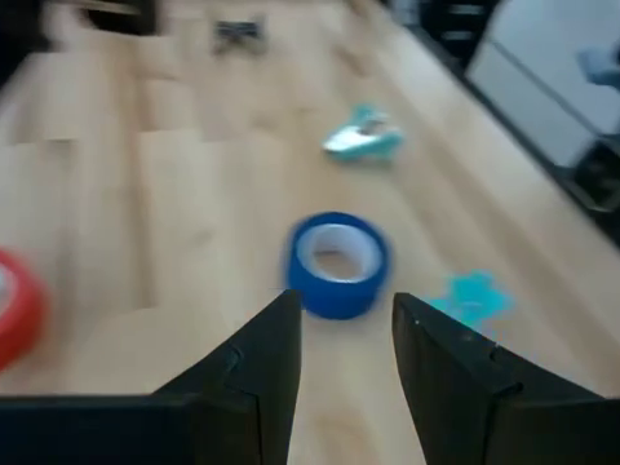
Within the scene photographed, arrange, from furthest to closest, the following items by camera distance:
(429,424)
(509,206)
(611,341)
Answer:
(509,206) > (611,341) > (429,424)

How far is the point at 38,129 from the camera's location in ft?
1.022

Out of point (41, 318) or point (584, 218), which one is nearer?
point (41, 318)

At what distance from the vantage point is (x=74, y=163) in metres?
0.293

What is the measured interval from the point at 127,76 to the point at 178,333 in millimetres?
262

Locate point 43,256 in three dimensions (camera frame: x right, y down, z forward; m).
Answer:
(-0.155, 0.014, 0.241)

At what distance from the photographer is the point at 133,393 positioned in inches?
7.77

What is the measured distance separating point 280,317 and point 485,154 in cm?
32.9

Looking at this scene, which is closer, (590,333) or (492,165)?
(590,333)

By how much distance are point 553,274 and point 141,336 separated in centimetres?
26.4

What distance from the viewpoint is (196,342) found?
0.219 meters

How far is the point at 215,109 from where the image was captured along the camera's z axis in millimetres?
357

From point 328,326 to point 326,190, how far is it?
111 millimetres

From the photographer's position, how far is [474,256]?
285 mm

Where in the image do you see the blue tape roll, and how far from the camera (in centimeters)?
[337, 264], 26.5 centimeters

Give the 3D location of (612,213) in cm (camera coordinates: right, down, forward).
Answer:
(23.2, -1.4, 31.8)

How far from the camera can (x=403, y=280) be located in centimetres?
26.3

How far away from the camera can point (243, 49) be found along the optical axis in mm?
431
